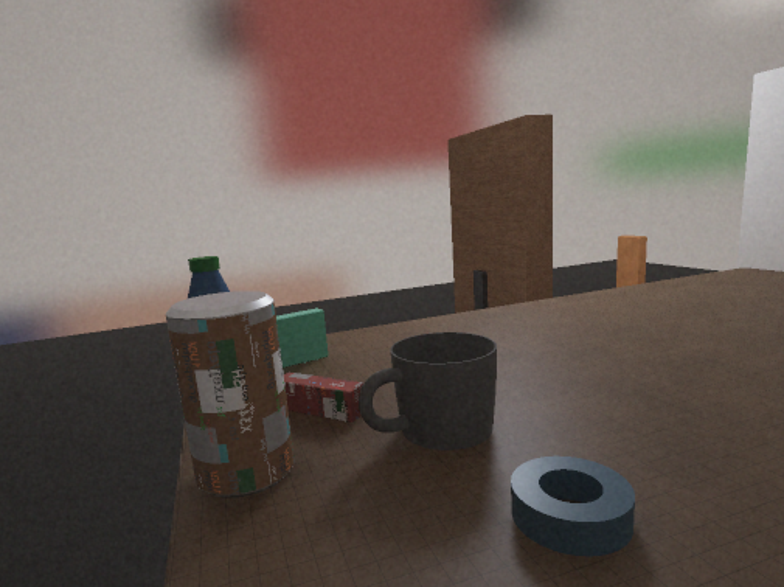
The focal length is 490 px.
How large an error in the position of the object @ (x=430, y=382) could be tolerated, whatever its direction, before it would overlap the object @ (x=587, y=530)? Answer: 0.06 metres
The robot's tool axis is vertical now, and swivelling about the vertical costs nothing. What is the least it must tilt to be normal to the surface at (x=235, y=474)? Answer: 90°
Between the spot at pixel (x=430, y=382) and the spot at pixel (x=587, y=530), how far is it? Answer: 0.13 metres
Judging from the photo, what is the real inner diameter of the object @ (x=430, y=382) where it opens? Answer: 0.08 metres
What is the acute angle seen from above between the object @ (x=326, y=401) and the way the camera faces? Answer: 61°
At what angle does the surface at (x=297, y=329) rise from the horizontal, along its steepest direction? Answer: 90°
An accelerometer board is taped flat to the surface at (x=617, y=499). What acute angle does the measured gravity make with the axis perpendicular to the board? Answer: 0°
